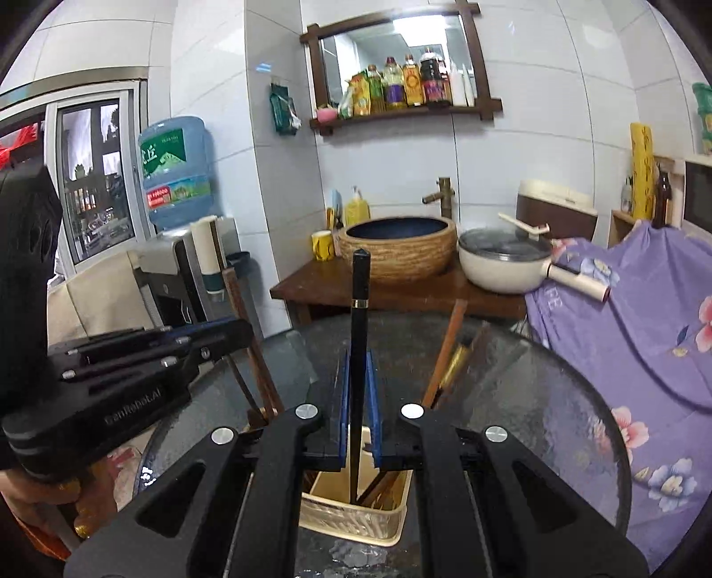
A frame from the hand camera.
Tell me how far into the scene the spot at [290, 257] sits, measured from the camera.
That's 1013 millimetres.
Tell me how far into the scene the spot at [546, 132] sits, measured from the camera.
That's 725 millimetres.
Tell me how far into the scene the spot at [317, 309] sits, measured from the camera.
That's 937 millimetres.
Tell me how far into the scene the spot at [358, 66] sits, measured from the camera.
That's 884 millimetres.
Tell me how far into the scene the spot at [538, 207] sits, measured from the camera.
That's 679 millimetres.
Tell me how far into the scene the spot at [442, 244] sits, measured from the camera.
That's 746 millimetres.
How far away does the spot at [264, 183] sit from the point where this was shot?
It's 844 millimetres away.
